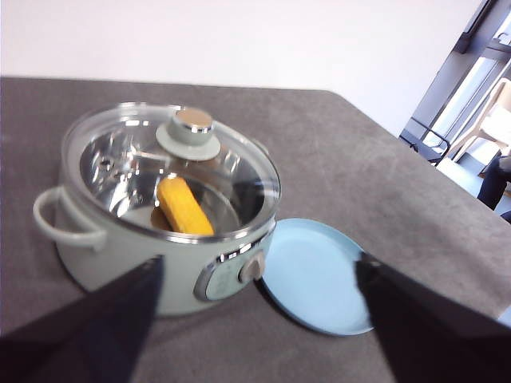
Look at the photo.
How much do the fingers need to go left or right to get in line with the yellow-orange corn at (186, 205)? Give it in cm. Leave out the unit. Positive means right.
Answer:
-9.3
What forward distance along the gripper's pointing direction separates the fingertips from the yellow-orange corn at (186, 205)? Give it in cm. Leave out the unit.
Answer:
30.0
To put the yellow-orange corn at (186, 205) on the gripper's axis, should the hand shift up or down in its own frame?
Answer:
down
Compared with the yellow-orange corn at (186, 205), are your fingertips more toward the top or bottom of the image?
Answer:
bottom
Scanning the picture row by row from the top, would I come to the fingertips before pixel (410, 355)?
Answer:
yes
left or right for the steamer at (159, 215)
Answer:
left
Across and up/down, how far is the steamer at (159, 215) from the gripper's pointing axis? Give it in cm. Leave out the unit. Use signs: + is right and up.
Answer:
(-13.5, -12.6)
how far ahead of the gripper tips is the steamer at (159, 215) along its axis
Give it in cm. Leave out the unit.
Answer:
32.4
